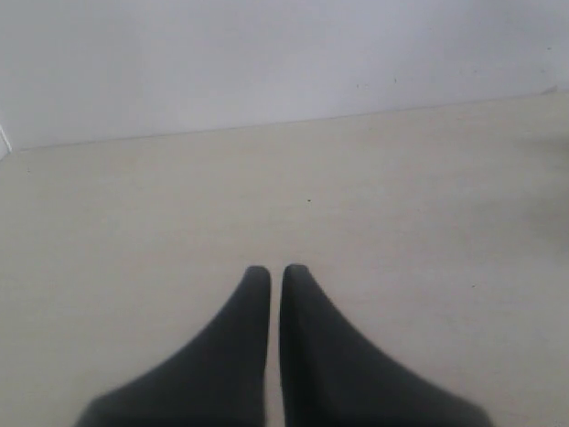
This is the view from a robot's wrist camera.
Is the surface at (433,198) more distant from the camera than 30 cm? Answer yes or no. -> Yes
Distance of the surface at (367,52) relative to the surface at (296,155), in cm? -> Around 16.8 cm
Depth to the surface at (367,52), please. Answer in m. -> Around 0.591 m
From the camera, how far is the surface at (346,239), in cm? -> Around 42.9 cm
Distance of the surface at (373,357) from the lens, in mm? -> Around 75 mm
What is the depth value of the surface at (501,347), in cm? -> Around 31.6 cm
